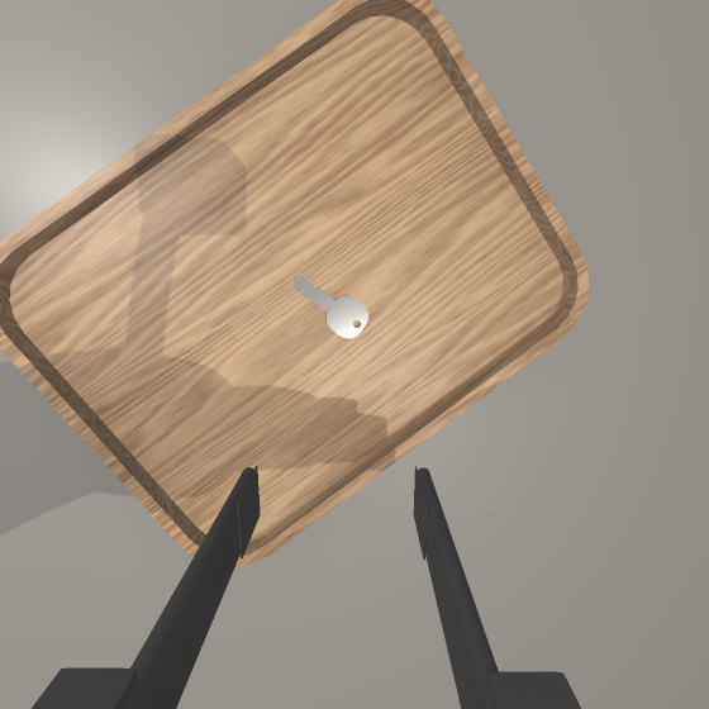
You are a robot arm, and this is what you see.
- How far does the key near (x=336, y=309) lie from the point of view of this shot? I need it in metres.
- ~0.206 metres
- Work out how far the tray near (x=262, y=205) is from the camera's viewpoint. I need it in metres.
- ~0.199 metres
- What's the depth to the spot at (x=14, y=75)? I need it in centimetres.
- ~18.3 centimetres
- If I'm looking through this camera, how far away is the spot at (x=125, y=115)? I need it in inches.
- ~7.5 inches
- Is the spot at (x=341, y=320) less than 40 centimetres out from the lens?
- yes
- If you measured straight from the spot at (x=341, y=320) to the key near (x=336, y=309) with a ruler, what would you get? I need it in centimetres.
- ~0.6 centimetres
